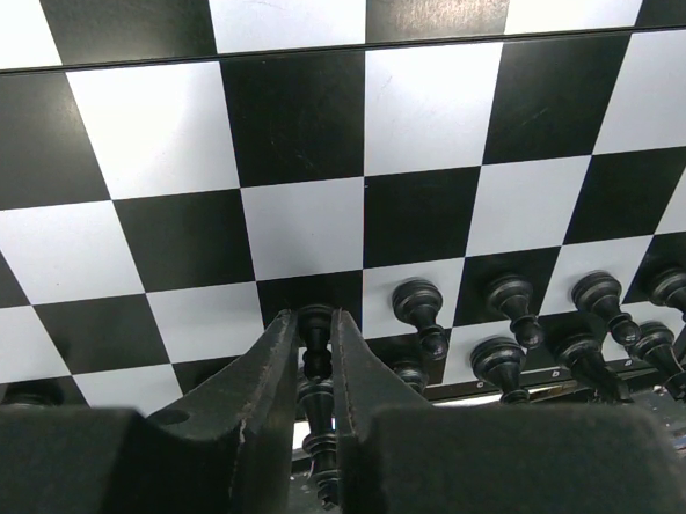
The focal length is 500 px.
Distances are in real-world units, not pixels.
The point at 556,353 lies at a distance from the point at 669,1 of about 0.121 m.
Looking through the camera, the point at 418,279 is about 0.156 m away.
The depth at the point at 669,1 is 0.112 m.
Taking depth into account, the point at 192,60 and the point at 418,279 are 0.089 m apart.
